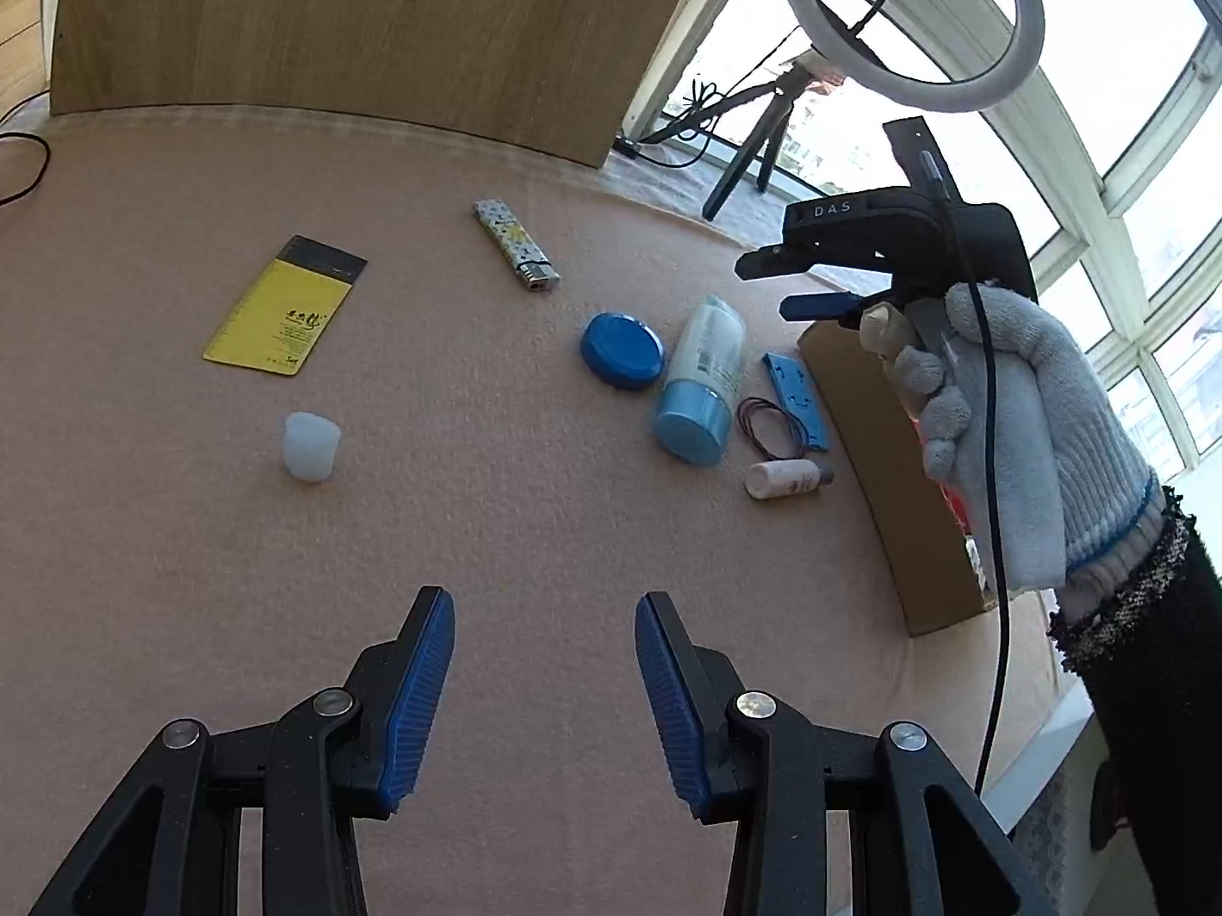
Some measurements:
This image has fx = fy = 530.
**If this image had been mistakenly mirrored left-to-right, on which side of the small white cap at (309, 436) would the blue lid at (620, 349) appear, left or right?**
left

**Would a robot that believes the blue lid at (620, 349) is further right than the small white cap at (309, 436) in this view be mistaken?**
no

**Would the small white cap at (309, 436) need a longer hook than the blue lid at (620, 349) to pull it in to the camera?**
no

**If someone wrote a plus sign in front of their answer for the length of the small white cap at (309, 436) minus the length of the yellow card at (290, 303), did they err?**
yes

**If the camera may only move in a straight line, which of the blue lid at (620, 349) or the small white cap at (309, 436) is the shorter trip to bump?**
the small white cap

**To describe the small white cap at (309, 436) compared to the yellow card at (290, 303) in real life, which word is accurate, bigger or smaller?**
smaller

